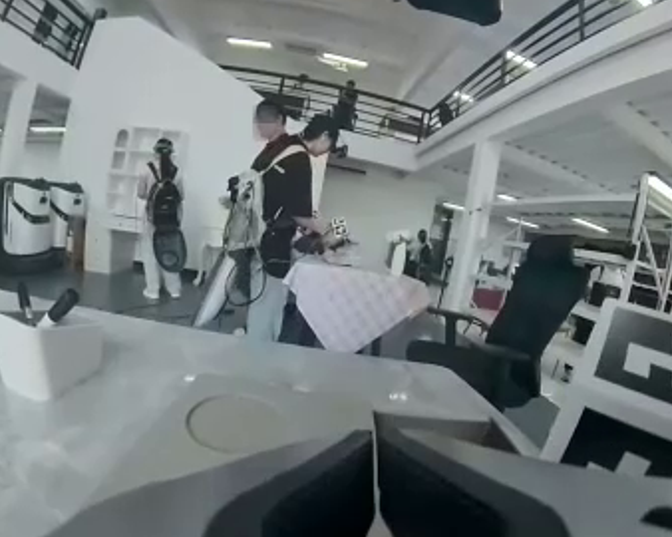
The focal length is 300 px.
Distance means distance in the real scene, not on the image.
What is the Euclidean distance between pixel column 482, row 172 and pixel column 273, row 263?

~9.1 ft

What distance separates pixel column 295, row 96 from the camera?

~16.6 ft

Between pixel column 215, row 410 and pixel column 478, row 203, how much farther out is the latter?

~9.5 ft

Which is more close to camera, pixel column 273, row 263 or pixel column 533, row 112?

pixel column 273, row 263

